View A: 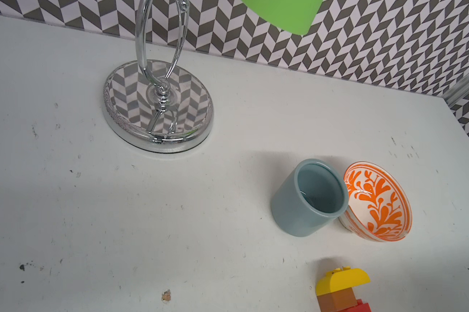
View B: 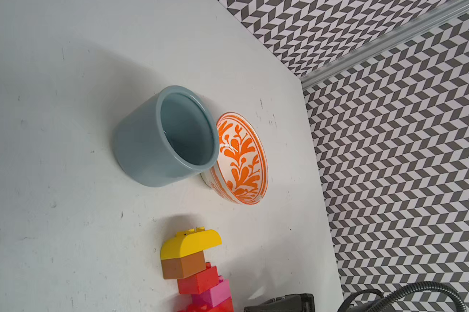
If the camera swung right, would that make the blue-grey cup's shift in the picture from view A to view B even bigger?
yes

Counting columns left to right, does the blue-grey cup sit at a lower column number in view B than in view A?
yes

